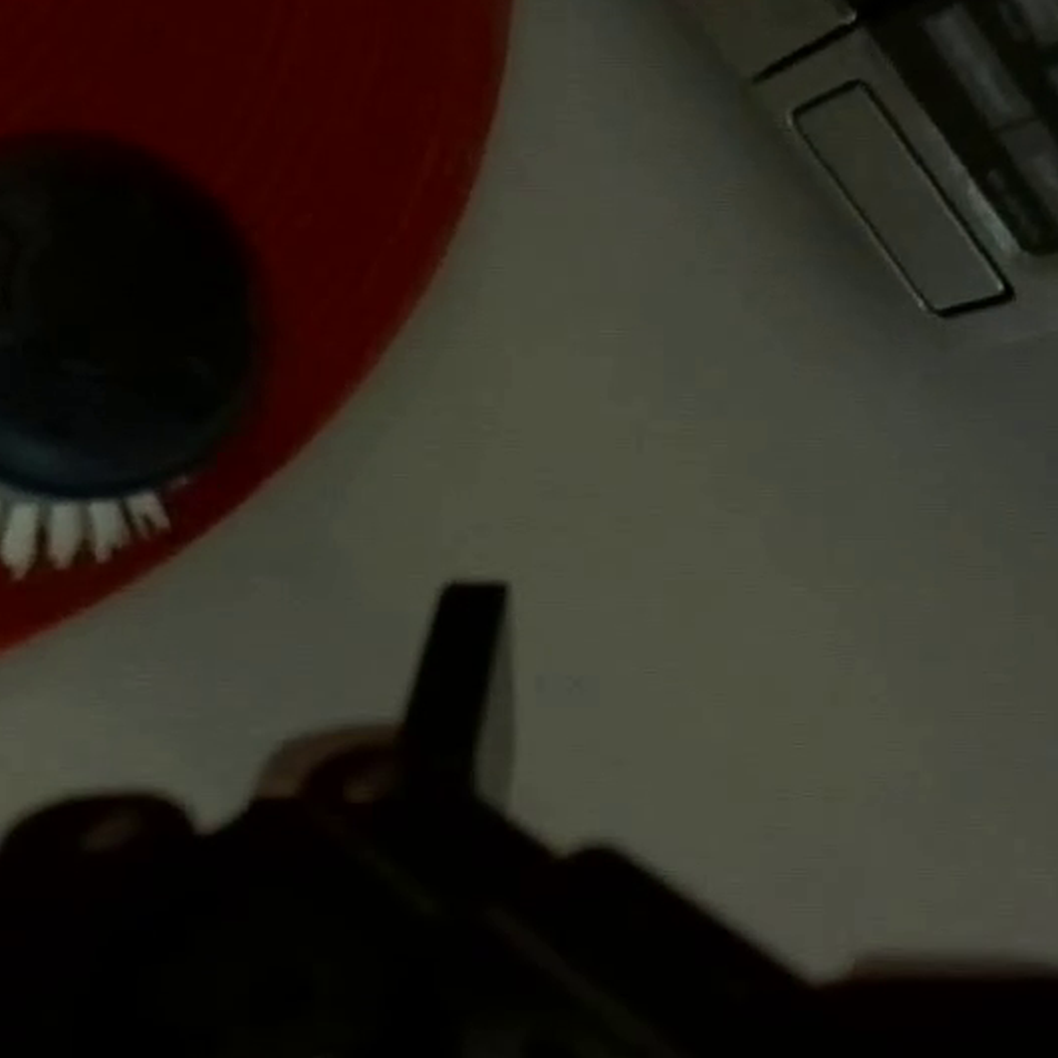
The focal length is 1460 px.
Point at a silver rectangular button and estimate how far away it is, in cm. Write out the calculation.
Location: (847, 132)
Opposite edges: (823, 98), (973, 304)
Span in pixels = sqrt((973 - 823)^2 + (304 - 98)^2) = 255 px
Actual span ≈ 6.2 cm
Distance = focal length * actual span / span in pixels = 1460 * 6.2 / 255 = 35.5 cm
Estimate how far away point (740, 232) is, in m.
0.379
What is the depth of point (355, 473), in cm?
31.8
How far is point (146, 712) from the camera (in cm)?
29.1
